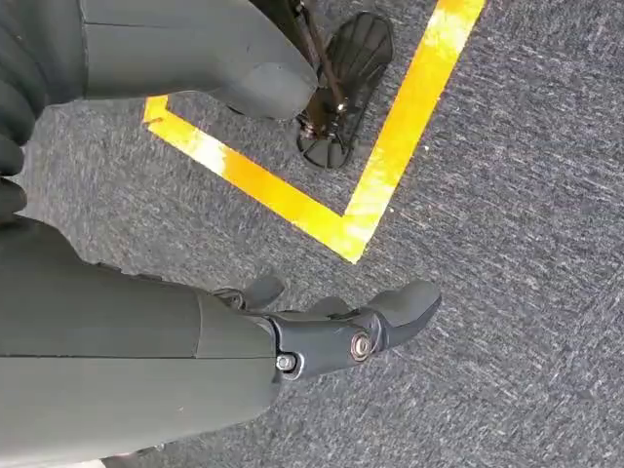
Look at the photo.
point (530, 109) further than 130 cm from cam
A. Yes
B. No
Answer:
B
Depth of point (539, 53) from the viewer?
A. 49.8 cm
B. 99.3 cm
Answer:
A
Point (343, 448) — depth?
A. 41.1 cm
B. 74.7 cm
Answer:
B
How far back from the lens is point (425, 389)?
A. 64.7 cm
B. 30.2 cm
Answer:
A
What's the z-distance of point (486, 431) from the camera?
A. 88.8 cm
B. 28.2 cm
C. 41.4 cm
D. 60.6 cm
Answer:
D
Guess how far point (372, 252) is from the lens.
A. 97.9 cm
B. 145.6 cm
C. 65.9 cm
D. 44.3 cm
Answer:
C
